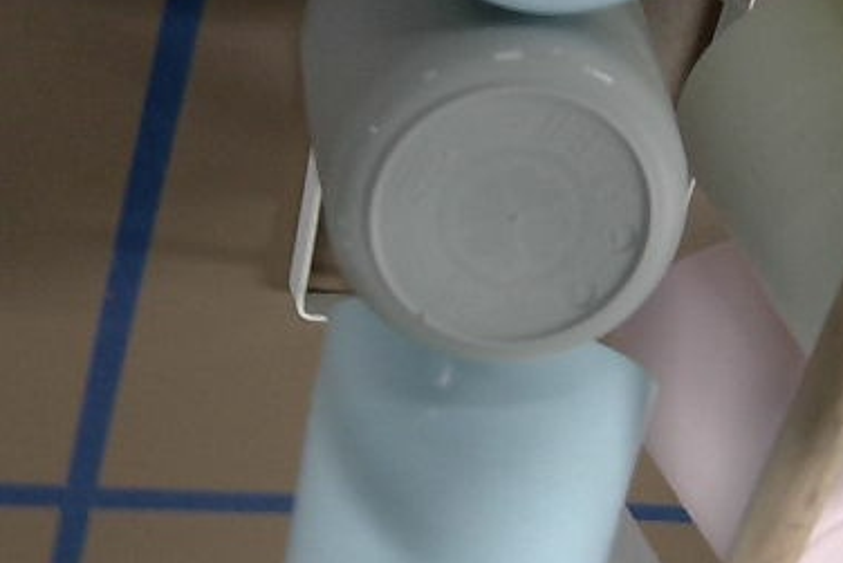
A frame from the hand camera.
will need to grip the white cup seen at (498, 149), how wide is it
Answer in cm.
6.3 cm
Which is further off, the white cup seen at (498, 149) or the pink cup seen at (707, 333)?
The pink cup
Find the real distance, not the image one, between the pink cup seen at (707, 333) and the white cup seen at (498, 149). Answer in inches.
4.4 in
